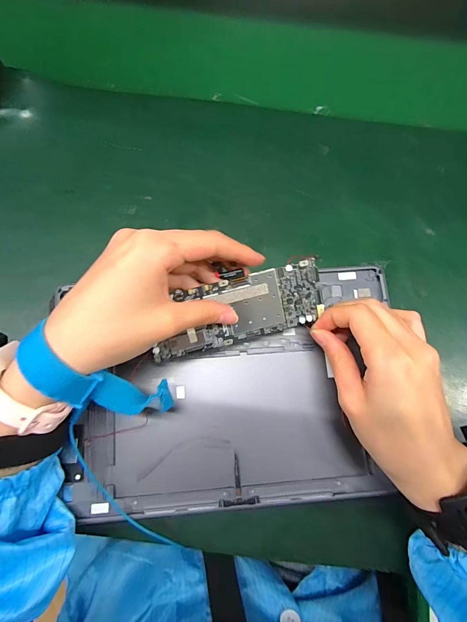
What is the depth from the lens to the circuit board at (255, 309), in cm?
23.0
